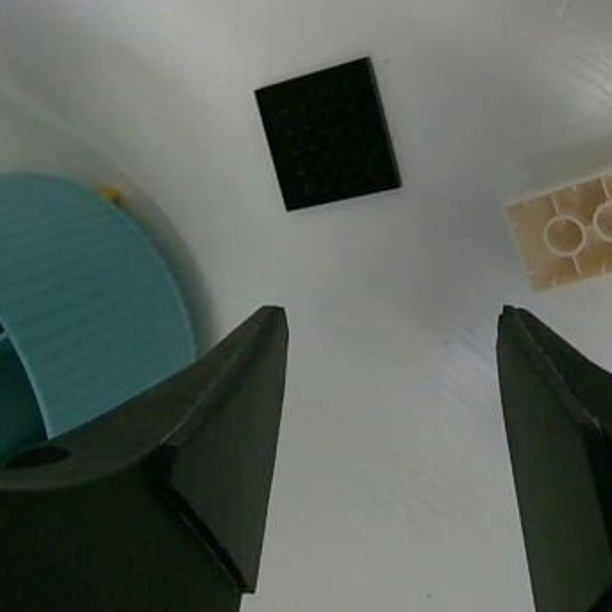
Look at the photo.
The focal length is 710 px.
Imagine looking back at the camera from the far side of the scene. Would the flat black lego at <334, 134> be on your right or left compared to the tan brick at <593, 223>?
right
Sweeping the flat black lego at <334, 134> farther from the tan brick at <593, 223>: fingers go on which side of the flat black lego at <334, 134>, left or right, in the camera view?
right
